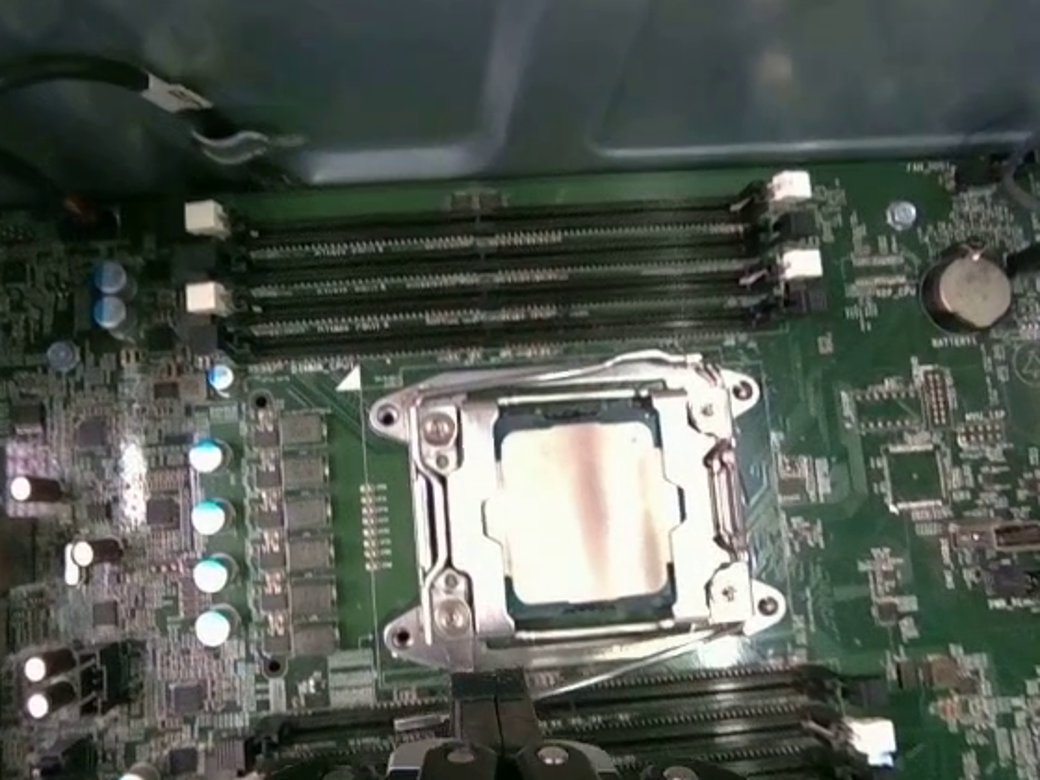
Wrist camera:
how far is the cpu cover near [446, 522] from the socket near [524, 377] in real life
about 42 mm
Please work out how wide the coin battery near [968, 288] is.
about 24 mm
